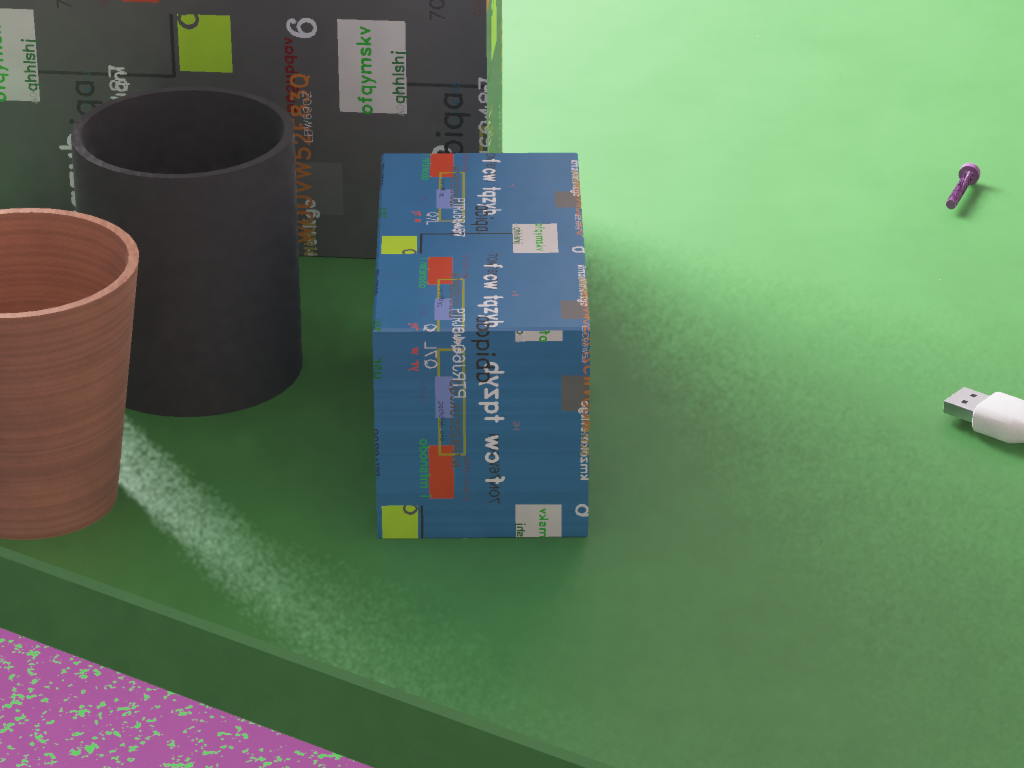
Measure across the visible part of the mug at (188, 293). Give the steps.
Physical size ≈ 10.9 cm
Edge pixels: (180, 87), (193, 416)
Apparent size = √((193 - 180)² + (416 - 87)²) = 329 px
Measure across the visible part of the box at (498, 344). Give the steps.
Physical size ≈ 6.3 cm
Edge pixels: (373, 346), (589, 344)
Apparent size = √((589 - 373)² + (346 - 344)²) = 216 px
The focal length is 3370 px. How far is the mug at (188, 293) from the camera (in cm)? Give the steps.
Distance = focal length · physical size / apparent size = 3370 · 10.9 / 329 = 111.7 cm
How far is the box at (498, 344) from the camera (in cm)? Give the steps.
Distance = focal length · physical size / apparent size = 3370 · 6.3 / 216 = 98.3 cm
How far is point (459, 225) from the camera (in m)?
1.036
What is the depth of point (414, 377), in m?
0.983
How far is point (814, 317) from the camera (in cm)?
113.7
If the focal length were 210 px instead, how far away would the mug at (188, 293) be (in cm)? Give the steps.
Distance = focal length · physical size / apparent size = 210 · 10.9 / 329 = 7.0 cm
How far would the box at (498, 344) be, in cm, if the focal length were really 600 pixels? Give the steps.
Distance = focal length · physical size / apparent size = 600 · 6.3 / 216 = 17.5 cm
